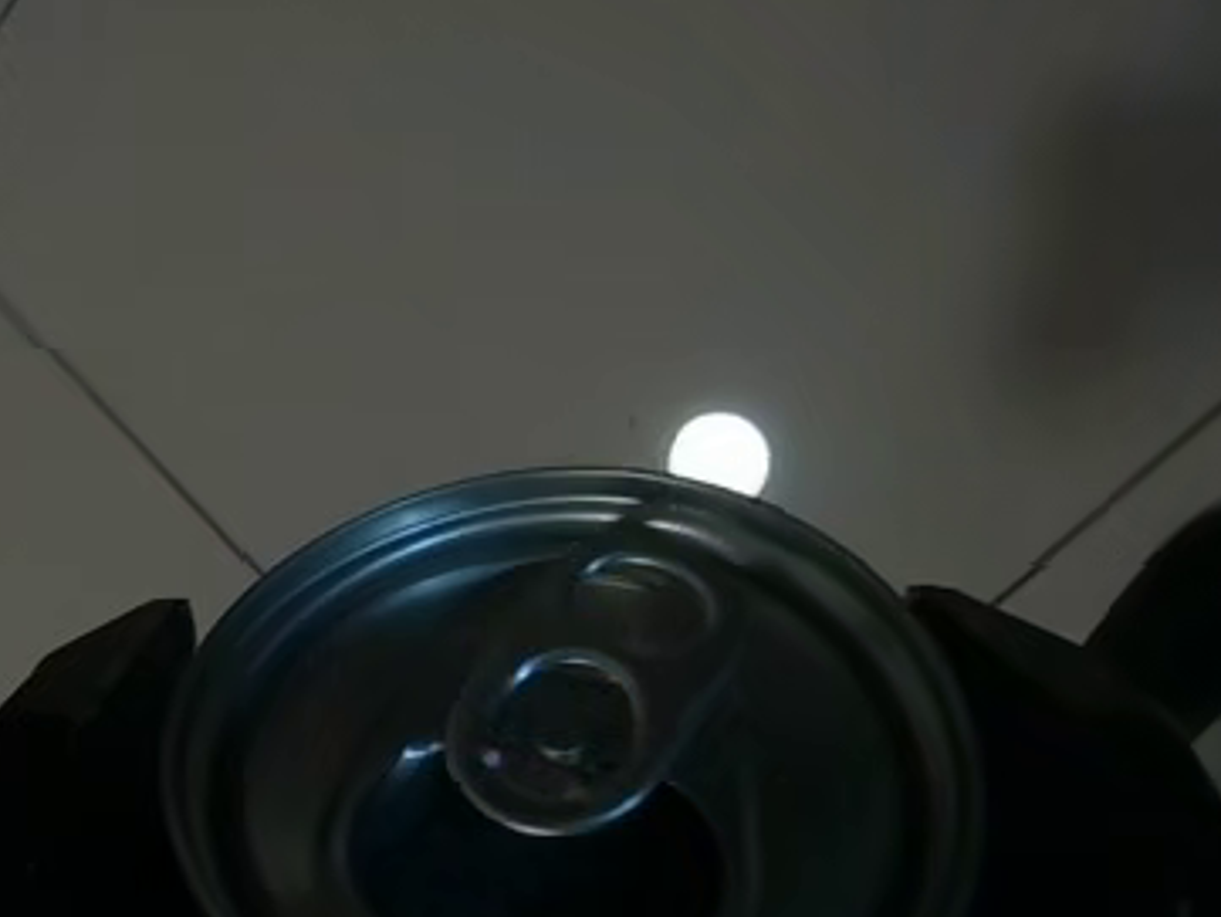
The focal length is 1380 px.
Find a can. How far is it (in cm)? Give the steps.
Position in the image: (576, 773)
Edges: (195, 898), (973, 888)
Size in the image = √((973 − 195)² + (898 − 888)²) = 778 px
Actual size ≈ 4.3 cm
Depth = focal length × actual size ÷ size in the image = 1380 × 4.3 ÷ 778 = 7.6 cm
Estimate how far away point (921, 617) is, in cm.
9.0
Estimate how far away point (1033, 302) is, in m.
0.552
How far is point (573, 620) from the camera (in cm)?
8.7
